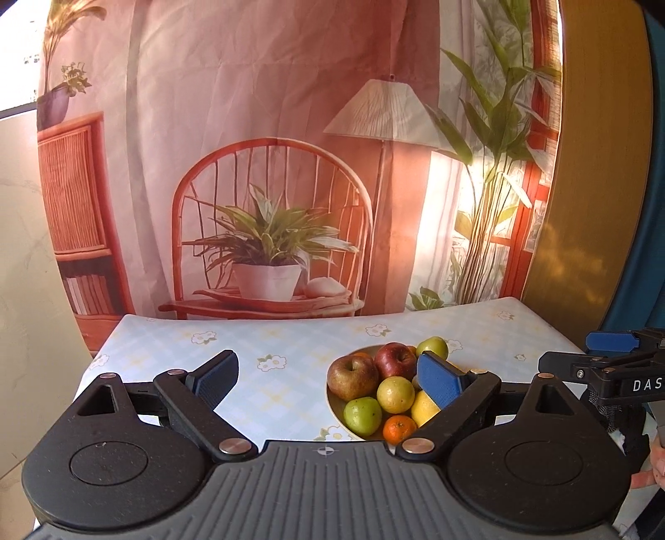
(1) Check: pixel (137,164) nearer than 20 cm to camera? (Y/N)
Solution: N.
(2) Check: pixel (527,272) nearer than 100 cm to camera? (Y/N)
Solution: Y.
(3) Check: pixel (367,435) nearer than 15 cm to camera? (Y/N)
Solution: N.
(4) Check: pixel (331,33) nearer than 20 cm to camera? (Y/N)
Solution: N.
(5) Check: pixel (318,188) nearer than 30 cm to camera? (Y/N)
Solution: N.
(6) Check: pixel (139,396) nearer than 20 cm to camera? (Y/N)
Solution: Y.
